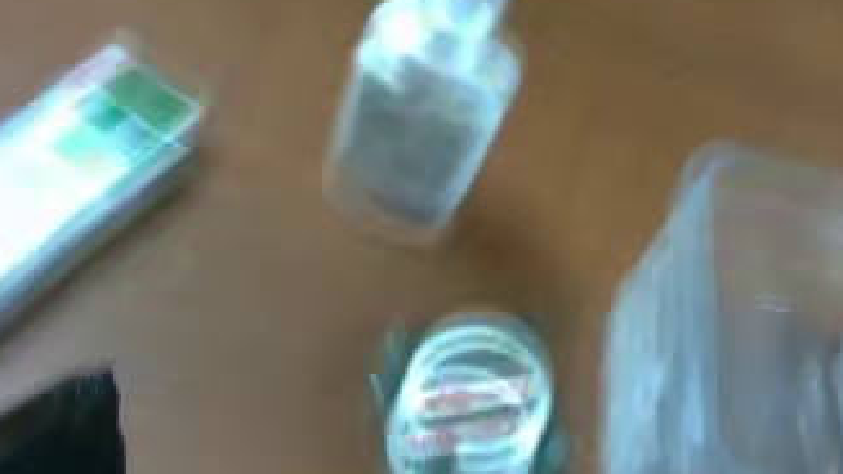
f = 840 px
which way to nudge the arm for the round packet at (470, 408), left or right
left

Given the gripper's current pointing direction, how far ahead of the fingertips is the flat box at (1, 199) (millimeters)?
approximately 187 mm

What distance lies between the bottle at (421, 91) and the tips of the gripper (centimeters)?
approximately 22.6 cm

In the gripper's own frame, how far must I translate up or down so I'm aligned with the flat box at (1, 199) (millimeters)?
down 87 mm

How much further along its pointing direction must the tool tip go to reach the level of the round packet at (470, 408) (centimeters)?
approximately 16.1 cm

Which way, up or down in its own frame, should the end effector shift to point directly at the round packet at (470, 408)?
down

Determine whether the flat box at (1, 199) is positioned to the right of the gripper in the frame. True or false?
false

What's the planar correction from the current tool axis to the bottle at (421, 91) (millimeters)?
left 41 mm and down 57 mm

